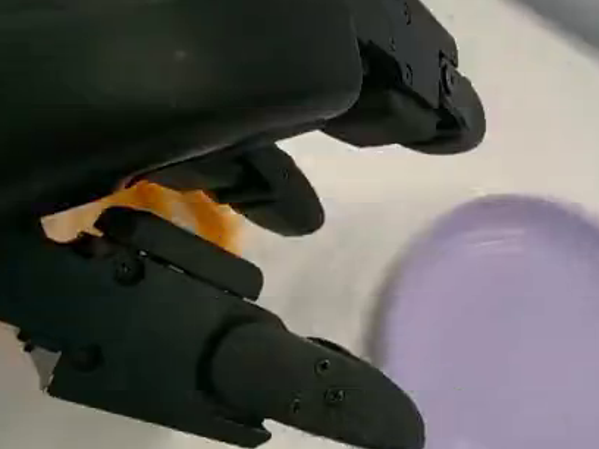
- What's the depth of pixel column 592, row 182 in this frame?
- 16.2 inches
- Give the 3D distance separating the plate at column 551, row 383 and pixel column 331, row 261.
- 5.5 inches
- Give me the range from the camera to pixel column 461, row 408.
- 10.7 inches
